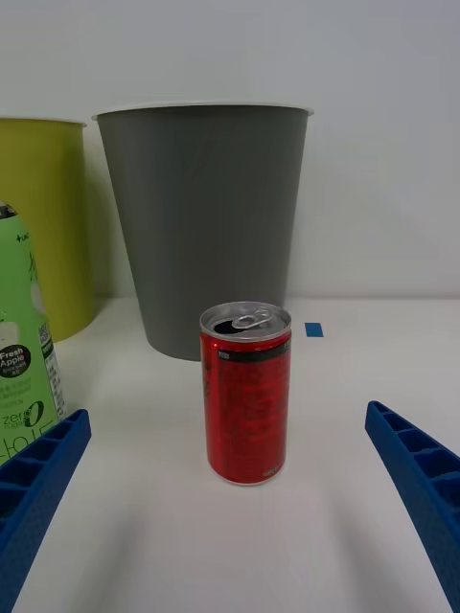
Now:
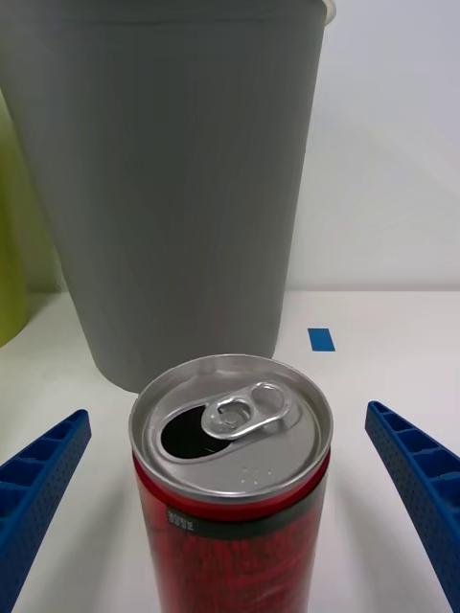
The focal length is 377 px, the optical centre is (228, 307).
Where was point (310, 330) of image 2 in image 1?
[306, 324]
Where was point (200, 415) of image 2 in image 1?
[231, 322]
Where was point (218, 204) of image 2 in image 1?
[238, 229]
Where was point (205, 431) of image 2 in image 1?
[233, 326]
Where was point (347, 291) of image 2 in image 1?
[338, 298]
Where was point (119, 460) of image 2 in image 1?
[172, 393]
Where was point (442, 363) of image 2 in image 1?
[401, 344]
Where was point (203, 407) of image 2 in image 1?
[232, 320]
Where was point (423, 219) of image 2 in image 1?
[395, 242]
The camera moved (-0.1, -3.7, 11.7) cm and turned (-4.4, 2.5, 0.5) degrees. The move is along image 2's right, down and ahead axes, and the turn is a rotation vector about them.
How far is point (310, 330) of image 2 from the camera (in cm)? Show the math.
In image 1: (306, 324)
Lens distortion: small
Without the rotation = (306, 324) rotated by (4.4, -2.5, -0.5) degrees = (289, 294)
Parallax in y = 294 - 330 = -36 px
Pixels from centre = 294 - 307 = -13 px
Depth = (focal length · move down - pixels from centre · move ahead) / parallax = (377 · (-3.7) - (-13) · 11.7) / (-36) = (-1394.9 - (-152.1)) / (-36) = -1242.8 / (-36) = 34.5 cm
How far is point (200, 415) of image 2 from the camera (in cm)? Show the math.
In image 1: (231, 322)
Lens distortion: small
Without the rotation = (231, 322) rotated by (4.4, -2.5, -0.5) degrees = (215, 293)
Parallax in y = 293 - 415 = -122 px
Pixels from centre = 293 - 307 = -14 px
Depth = (focal length · move down - pixels from centre · move ahead) / parallax = (377 · (-3.7) - (-14) · 11.7) / (-122) = (-1394.9 - (-163.8)) / (-122) = -1231.1 / (-122) = 10.1 cm
